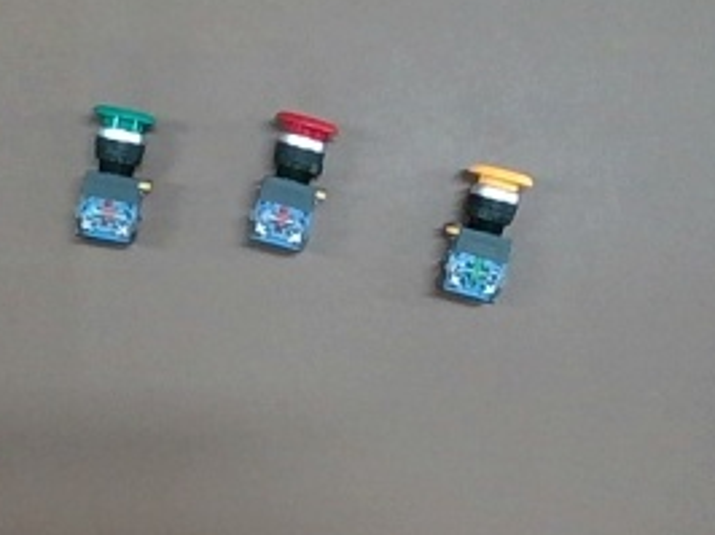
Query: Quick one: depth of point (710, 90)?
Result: Looks like 0.671 m.
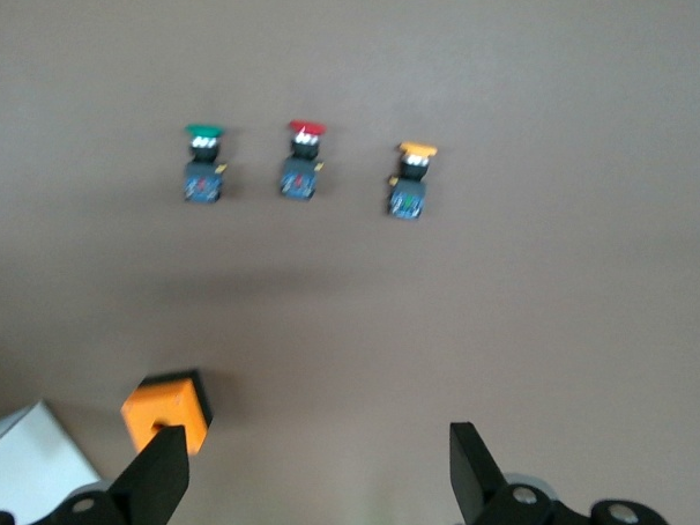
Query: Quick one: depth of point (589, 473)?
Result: Looks like 0.626 m.
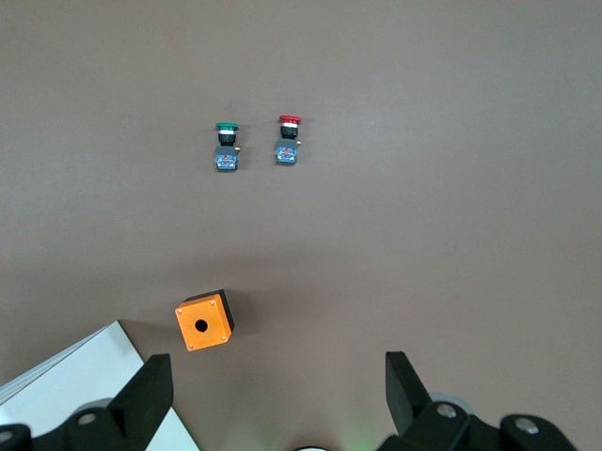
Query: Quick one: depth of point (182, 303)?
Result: Looks like 0.678 m.
